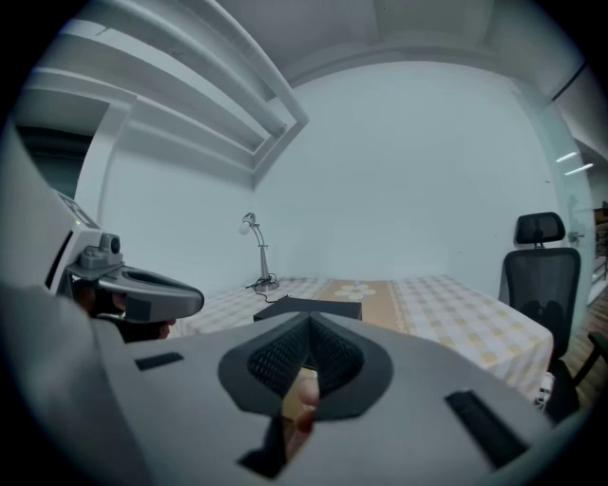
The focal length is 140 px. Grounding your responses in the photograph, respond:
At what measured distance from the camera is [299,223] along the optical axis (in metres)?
0.902

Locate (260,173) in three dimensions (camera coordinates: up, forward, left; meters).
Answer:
(0.562, 1.036, 0.376)

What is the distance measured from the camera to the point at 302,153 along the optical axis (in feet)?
2.894

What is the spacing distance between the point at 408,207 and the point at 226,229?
1067mm

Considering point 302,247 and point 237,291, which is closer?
point 237,291

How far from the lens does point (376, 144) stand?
2.251 ft

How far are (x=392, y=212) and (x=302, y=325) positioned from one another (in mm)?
772

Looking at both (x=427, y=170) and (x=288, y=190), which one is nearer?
(x=427, y=170)

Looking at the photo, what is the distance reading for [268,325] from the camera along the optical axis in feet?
0.260

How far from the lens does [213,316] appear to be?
434 millimetres

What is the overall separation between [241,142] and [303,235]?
930 mm

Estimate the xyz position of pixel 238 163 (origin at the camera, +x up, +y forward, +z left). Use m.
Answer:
(0.614, 0.946, 0.529)

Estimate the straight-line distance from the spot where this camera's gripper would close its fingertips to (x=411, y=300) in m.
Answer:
0.505

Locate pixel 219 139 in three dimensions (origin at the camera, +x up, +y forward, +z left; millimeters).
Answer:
(749, 787, 629)

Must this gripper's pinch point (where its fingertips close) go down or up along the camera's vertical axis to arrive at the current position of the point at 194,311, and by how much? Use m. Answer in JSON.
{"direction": "down", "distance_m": 0.020}

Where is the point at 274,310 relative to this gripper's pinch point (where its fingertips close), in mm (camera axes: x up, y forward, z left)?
(-94, 184, 67)

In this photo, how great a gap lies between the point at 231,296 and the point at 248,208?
0.650m

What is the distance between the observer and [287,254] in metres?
0.948

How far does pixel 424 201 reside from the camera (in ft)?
1.989

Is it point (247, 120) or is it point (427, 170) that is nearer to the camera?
point (427, 170)

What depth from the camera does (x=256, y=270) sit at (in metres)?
1.021

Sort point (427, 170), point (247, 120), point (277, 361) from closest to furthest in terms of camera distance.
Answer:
point (277, 361)
point (427, 170)
point (247, 120)

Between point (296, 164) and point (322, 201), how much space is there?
0.338 metres

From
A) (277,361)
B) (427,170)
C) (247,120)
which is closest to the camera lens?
(277,361)

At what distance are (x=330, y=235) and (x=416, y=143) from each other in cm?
74.9

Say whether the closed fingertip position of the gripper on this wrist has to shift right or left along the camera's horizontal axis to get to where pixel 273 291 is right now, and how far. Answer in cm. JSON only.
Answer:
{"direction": "left", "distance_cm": 17.5}

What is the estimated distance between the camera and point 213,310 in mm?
482
